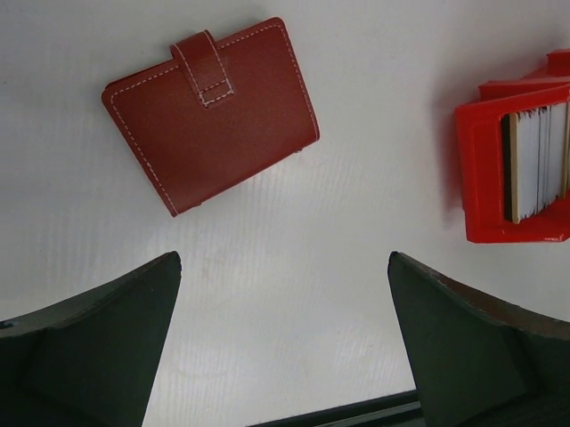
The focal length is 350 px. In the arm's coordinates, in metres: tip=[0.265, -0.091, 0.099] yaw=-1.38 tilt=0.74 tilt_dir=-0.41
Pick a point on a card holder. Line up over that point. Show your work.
Card holder: at (215, 115)
Where the gripper would land: (217, 210)
Offset right in the image: about -0.004 m
Offset up in the image: about 0.059 m
Image right, in the arm's axes = (cos(yaw), sin(yaw)) = (cos(-1.38), sin(-1.38)) = (0.190, -0.982)
Image up, in the arm's axes = (-sin(yaw), cos(yaw)) = (0.982, 0.190)
Move = offset right * image right + offset up * image up = -0.004 * (0.190, -0.982) + 0.059 * (0.982, 0.190) = (0.057, 0.015) m
Goal = tip + move = (0.265, -0.091) + (0.057, 0.015) = (0.322, -0.076) m
Distance to move = sqrt(0.057^2 + 0.015^2) = 0.059 m
Lined up before moving (within 0.02 m)? 0.059 >= 0.02, so no
